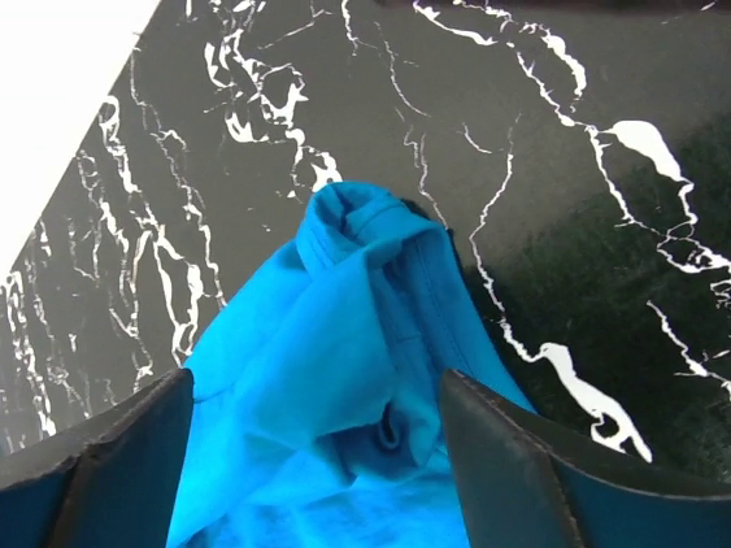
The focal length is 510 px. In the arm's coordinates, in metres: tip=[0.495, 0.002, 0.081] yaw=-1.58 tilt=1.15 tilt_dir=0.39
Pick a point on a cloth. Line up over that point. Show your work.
Cloth: at (317, 509)
Where the gripper would land: (335, 383)
Offset right in the image ~ -0.047 m
Offset up in the image ~ -0.053 m
Image right, in the arm's axes = (cos(yaw), sin(yaw)) = (cos(-1.58), sin(-1.58)) = (-0.009, -1.000)
Image up, in the arm's axes = (-sin(yaw), cos(yaw)) = (1.000, -0.009)
Move = offset right * image right + offset up * image up = -0.047 * (-0.009, -1.000) + (-0.053) * (1.000, -0.009) = (-0.053, 0.047) m
Target = tip + move = (0.495, 0.002) + (-0.053, 0.047) = (0.442, 0.049) m
Length of the move = sqrt((-0.053)**2 + 0.047**2) = 0.071 m
Lined up already (within 0.02 m)? 0.071 >= 0.02, so no
